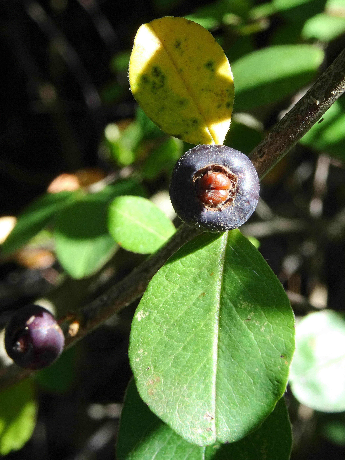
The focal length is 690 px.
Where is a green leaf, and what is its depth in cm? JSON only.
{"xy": [213, 340], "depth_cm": 7.2}
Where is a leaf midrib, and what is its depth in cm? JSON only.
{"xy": [219, 317], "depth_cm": 7.2}
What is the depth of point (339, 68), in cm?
6.9
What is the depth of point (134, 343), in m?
0.072
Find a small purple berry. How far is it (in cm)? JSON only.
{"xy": [214, 188], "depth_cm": 6.8}
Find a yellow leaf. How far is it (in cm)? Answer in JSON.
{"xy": [182, 79], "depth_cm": 7.7}
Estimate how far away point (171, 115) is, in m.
0.077
